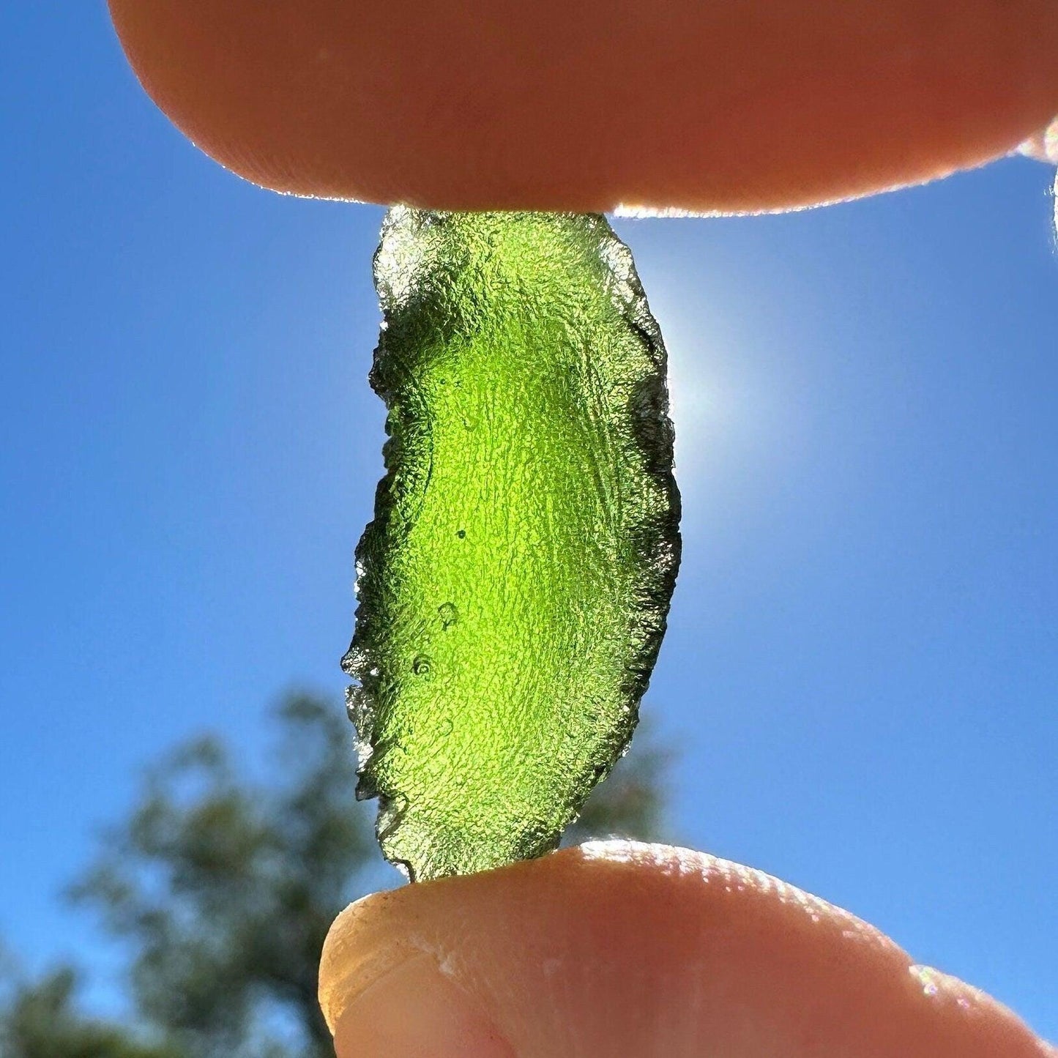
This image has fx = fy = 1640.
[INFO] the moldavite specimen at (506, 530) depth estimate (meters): 0.06
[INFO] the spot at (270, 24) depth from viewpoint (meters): 0.05
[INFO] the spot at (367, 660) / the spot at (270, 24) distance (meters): 0.02
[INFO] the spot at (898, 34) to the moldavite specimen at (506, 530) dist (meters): 0.02
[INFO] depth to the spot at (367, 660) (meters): 0.06
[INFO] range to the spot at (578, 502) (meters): 0.06
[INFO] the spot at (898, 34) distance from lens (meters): 0.06
